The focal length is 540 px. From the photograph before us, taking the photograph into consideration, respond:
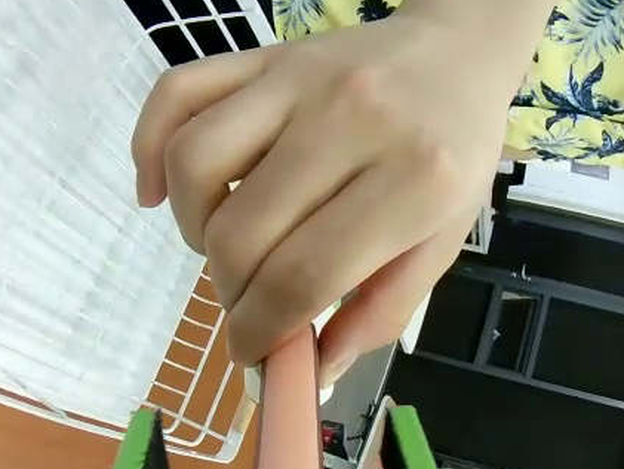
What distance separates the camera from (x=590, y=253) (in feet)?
16.23

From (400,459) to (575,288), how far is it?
5.43m

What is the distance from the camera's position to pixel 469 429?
4.71 m

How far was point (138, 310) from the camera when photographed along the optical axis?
0.51m

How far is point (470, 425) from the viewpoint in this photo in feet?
15.47

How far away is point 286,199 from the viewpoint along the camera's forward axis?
6.38 inches

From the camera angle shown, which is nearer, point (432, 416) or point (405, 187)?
point (405, 187)

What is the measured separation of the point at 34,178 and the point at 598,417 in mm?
5168

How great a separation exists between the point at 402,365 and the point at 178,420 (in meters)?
4.88

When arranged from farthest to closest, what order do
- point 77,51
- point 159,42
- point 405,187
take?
1. point 159,42
2. point 77,51
3. point 405,187

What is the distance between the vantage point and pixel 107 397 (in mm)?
482

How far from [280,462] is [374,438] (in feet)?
6.05

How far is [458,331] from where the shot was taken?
5.15 metres

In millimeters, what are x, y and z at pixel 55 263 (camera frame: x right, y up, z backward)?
(-209, -21, -404)

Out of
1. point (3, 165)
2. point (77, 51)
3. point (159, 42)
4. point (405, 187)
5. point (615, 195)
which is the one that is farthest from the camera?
point (615, 195)

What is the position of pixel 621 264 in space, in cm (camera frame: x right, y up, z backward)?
(311.2, -23.6, -477.8)

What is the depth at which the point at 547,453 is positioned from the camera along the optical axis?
434.8 centimetres

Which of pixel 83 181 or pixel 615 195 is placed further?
pixel 615 195

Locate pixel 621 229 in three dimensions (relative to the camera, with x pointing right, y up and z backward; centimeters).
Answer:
(319.3, 11.9, -491.7)

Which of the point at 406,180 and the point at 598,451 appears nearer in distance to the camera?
the point at 406,180

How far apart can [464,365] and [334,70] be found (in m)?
5.20

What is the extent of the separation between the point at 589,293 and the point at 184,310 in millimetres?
5132

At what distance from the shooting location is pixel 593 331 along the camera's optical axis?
4.65 meters
